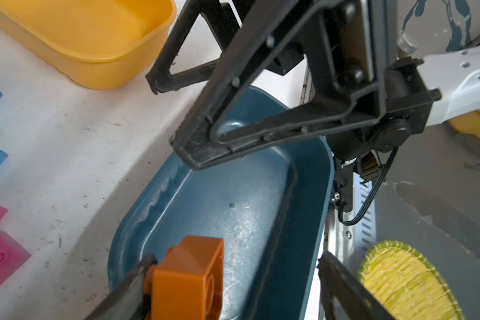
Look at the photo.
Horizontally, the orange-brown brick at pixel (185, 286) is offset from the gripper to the left.
